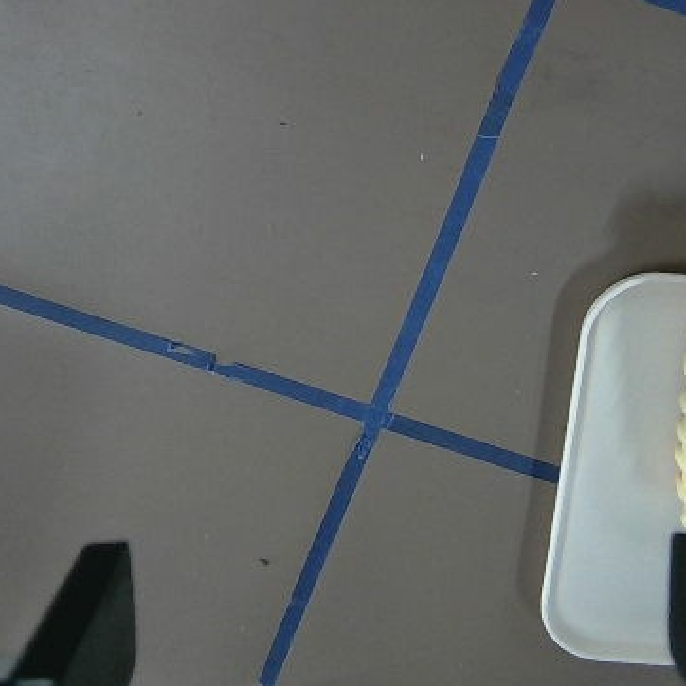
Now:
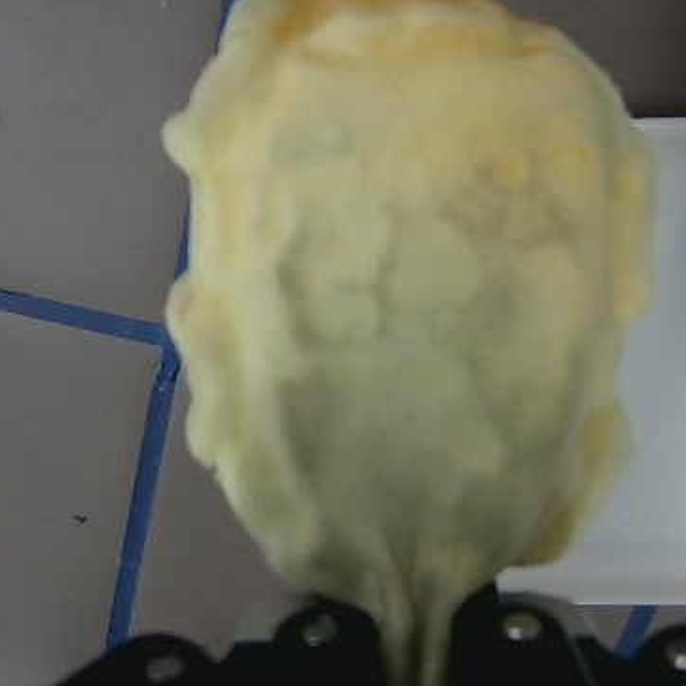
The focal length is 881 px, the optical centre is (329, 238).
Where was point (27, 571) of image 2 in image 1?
[208, 604]
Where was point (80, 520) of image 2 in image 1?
[264, 562]
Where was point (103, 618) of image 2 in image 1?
[264, 651]
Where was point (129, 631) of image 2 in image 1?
[284, 664]
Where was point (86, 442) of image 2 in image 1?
[284, 496]
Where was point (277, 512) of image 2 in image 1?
moved
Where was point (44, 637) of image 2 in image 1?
[210, 664]
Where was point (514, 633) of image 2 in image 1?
on the gripper
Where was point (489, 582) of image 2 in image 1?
on the gripper
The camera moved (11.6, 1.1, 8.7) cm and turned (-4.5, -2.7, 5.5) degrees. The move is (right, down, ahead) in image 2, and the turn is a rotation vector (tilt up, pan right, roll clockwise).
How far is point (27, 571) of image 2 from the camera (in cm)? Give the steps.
Same point in image 1: (208, 604)
Lens distortion: small
Corrected for the turn = (208, 604) rotated by (4.5, 2.7, -5.5) degrees = (284, 531)
Shift in x = 284 - 27 = 257 px
Pixels from centre = 284 - 329 = -45 px
Depth = (focal length * move right - pixels from centre * move ahead) / shift = (881 * 11.6 - (-45) * 8.7) / 257 = (10219.6 - (-391.5)) / 257 = 10611.1 / 257 = 41.3 cm
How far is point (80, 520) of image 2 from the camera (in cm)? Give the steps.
Same point in image 1: (264, 562)
Lens distortion: small
Corrected for the turn = (264, 562) rotated by (4.5, 2.7, -5.5) degrees = (334, 488)
Shift in x = 334 - 80 = 254 px
Pixels from centre = 334 - 329 = 5 px
Depth = (focal length * move right - pixels from centre * move ahead) / shift = (881 * 11.6 - 5 * 8.7) / 254 = (10219.6 - 43.5) / 254 = 10176.1 / 254 = 40.1 cm
